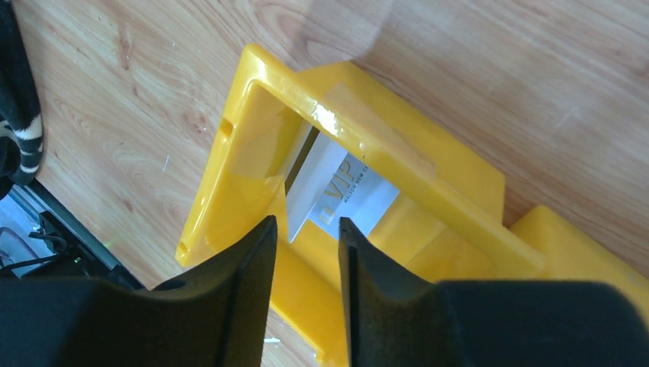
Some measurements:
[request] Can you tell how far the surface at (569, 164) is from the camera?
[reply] 5.8 in from the camera.
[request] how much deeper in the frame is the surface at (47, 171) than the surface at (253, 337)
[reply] Something like 12.9 in.
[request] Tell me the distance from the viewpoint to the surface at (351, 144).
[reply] Its depth is about 4.2 in.
